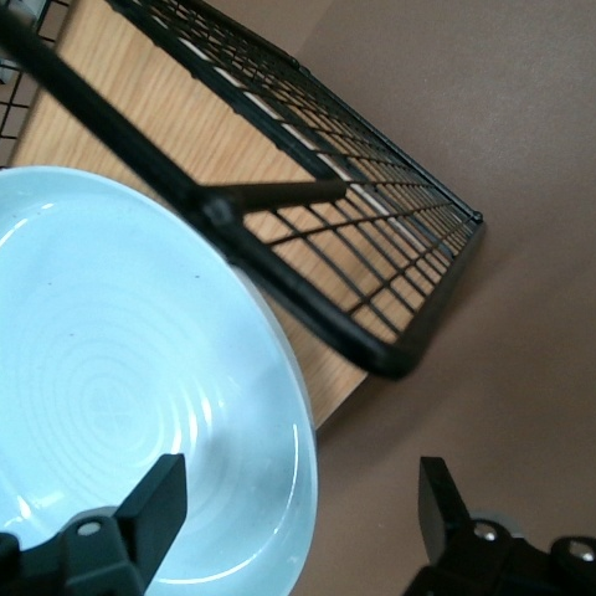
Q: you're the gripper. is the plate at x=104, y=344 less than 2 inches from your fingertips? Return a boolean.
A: False
